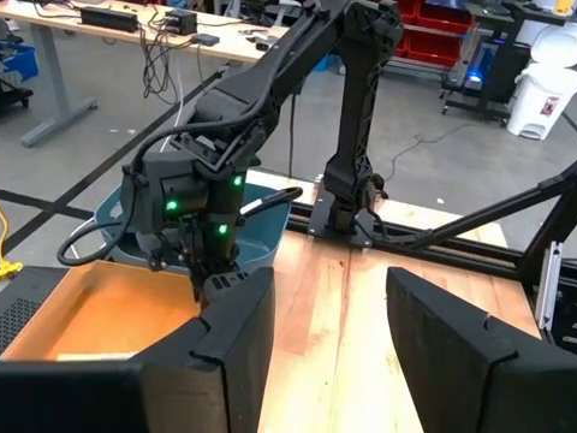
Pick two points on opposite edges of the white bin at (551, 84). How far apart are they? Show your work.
True span ≈ 61.4 cm
Edges: (537, 139), (554, 67)
Apparent span = √((554 - 537)² + (139 - 67)²) = 74 px
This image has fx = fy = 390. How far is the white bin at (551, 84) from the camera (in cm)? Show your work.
Depth = focal length × true span / apparent span = 390 × 61.4 / 74 = 323.6 cm
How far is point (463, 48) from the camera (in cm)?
377.5
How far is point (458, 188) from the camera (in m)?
2.745
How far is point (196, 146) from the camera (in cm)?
38.7
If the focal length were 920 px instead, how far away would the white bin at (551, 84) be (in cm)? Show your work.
Depth = focal length × true span / apparent span = 920 × 61.4 / 74 = 763.4 cm
